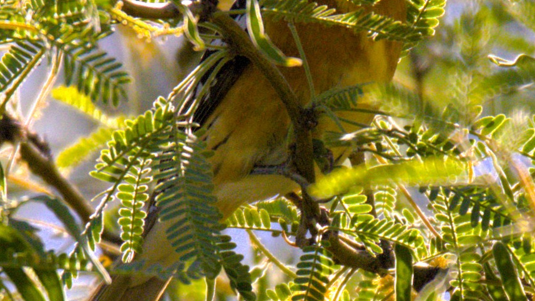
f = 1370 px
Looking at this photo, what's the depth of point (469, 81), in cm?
About 29.0 cm
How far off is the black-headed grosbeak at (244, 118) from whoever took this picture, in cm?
About 43.8 cm
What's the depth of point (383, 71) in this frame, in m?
About 0.427 m
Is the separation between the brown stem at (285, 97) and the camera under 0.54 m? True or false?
True
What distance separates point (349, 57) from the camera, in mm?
About 420 mm
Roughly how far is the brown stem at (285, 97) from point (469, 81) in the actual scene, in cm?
About 5.9 cm
